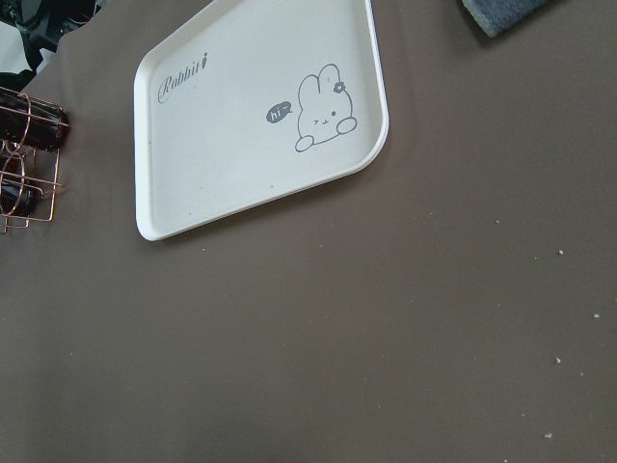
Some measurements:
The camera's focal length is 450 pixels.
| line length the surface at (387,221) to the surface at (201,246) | 20 cm |
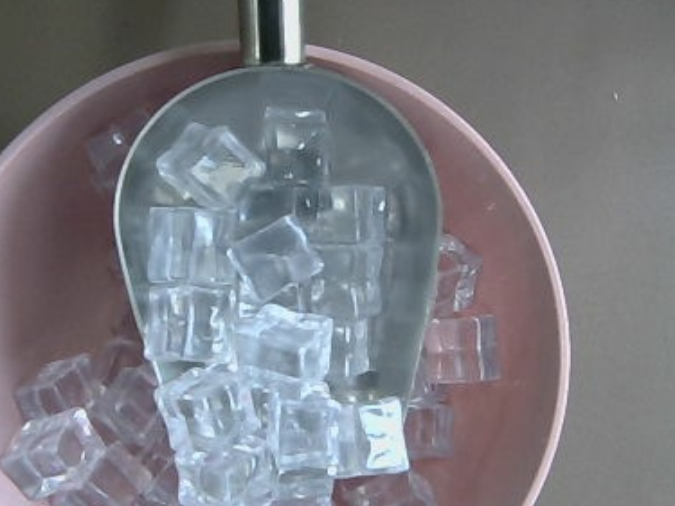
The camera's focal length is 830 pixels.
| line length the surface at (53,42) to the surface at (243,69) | 15 cm |
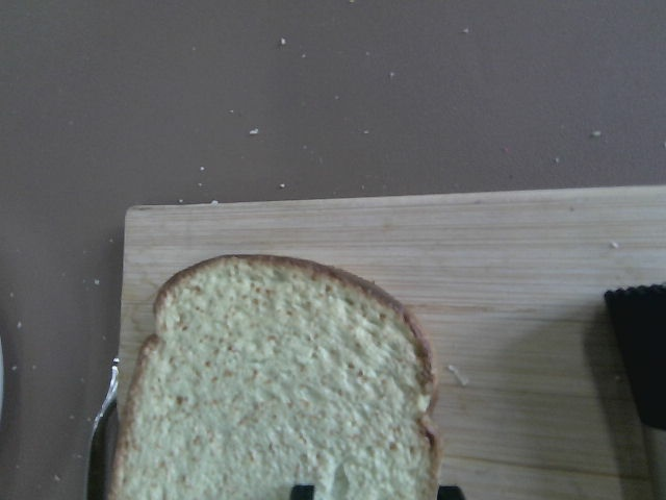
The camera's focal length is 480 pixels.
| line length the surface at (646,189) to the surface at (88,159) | 24 cm |
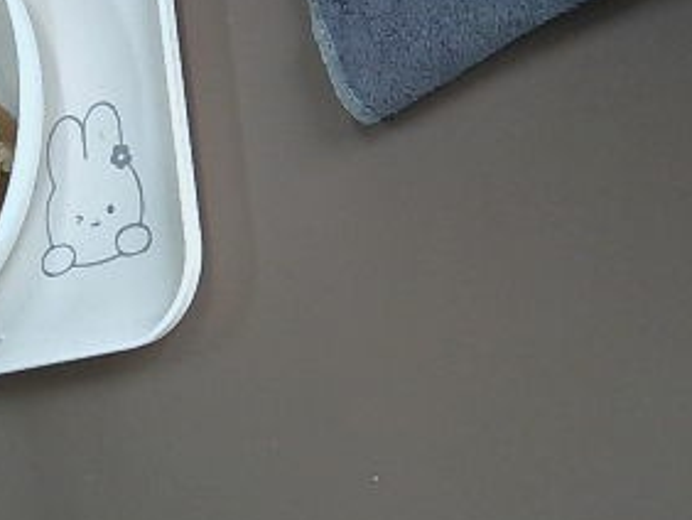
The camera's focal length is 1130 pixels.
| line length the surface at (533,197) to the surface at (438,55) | 5 cm |
